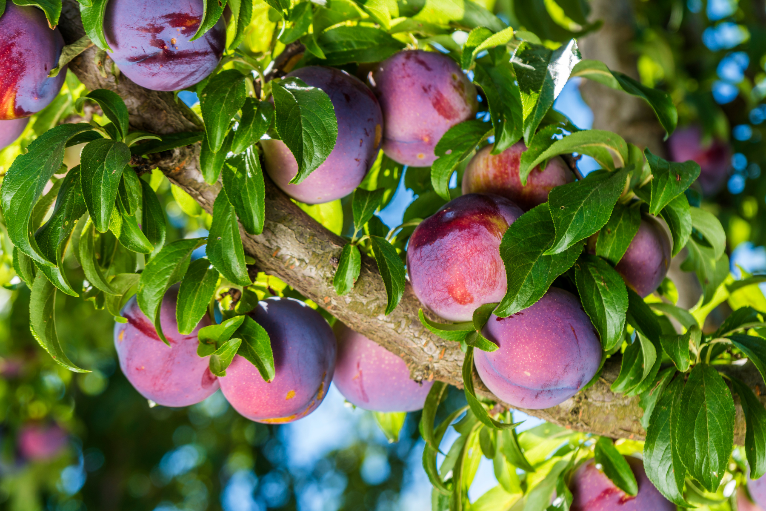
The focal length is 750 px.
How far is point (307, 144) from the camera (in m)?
0.317
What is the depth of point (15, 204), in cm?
30.0
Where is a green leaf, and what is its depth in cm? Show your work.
Position in the image: (666, 444)
Edges: (666, 498), (677, 375)
Span in pixels = sqrt((677 - 666)^2 + (498 - 375)^2) = 123 px
True span: about 5.6 cm
Depth = focal length * true span / span in pixels = 750 * 5.6 / 123 = 34.1 cm
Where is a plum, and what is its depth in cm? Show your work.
Position in the image: (346, 145)
Edges: (305, 202), (360, 81)
Span in pixels = sqrt((360 - 305)^2 + (202 - 81)^2) = 133 px
True span: about 6.5 cm
Depth = focal length * true span / span in pixels = 750 * 6.5 / 133 = 36.7 cm
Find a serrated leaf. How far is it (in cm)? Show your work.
Position in the image: (531, 259)
Edges: (515, 312), (546, 203)
Span in pixels = sqrt((546 - 515)^2 + (312 - 203)^2) = 113 px
True span: about 4.7 cm
Depth = focal length * true span / span in pixels = 750 * 4.7 / 113 = 31.2 cm
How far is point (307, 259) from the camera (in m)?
0.365
